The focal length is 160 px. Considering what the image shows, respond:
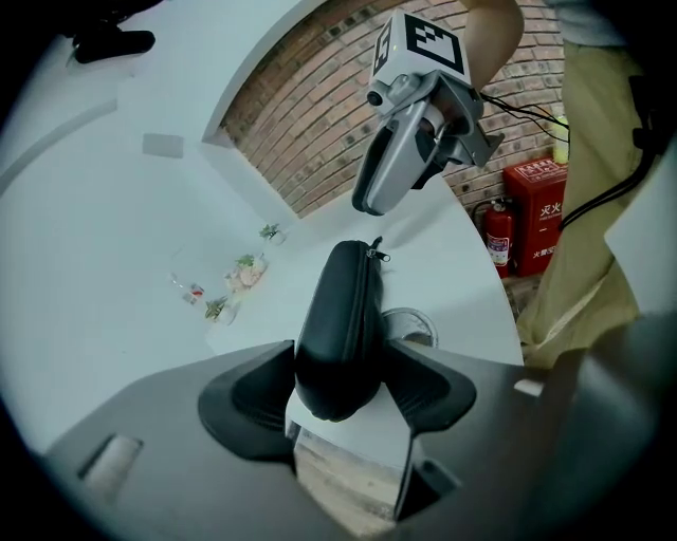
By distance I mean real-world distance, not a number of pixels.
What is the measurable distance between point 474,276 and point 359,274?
0.10m

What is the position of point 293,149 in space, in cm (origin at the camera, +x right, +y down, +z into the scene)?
(-22.2, -54.4, 62.4)

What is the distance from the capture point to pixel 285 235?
607 mm

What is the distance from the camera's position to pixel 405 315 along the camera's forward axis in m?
0.13

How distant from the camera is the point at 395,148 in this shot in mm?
100

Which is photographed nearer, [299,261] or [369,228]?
[369,228]

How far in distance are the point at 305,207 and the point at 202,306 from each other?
693 millimetres

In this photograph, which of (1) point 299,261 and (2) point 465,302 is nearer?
(2) point 465,302

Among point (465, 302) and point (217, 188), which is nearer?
point (465, 302)

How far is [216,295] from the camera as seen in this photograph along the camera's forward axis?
61.6 cm

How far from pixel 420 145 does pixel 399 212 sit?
154 mm

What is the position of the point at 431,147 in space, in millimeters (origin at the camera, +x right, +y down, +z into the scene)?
(69, -93, 97)

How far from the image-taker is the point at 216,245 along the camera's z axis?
0.65m

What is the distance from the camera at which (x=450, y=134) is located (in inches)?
4.34

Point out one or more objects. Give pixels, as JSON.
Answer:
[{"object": "red fire-extinguisher box", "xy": [546, 211]}]

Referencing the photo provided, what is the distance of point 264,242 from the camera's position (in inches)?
31.33

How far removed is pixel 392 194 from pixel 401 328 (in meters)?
0.11

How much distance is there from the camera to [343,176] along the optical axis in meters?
0.68
